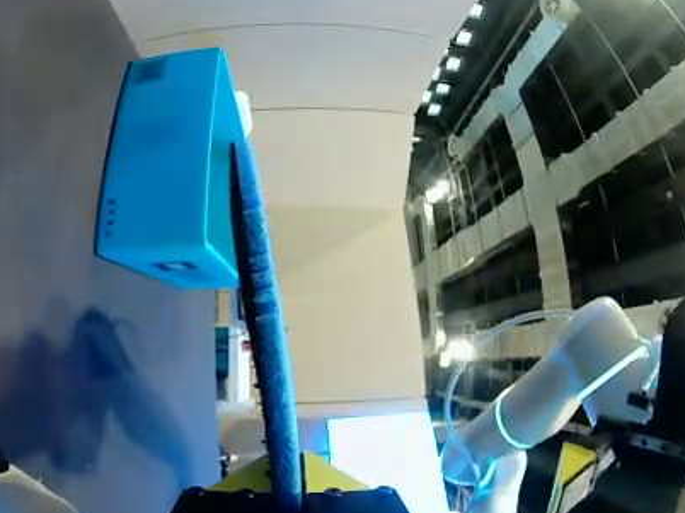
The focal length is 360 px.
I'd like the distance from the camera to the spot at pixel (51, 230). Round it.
I'd estimate 26 cm.

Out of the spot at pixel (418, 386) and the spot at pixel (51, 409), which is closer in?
That would be the spot at pixel (51, 409).

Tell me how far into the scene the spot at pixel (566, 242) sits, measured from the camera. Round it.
I'd say 428 cm.

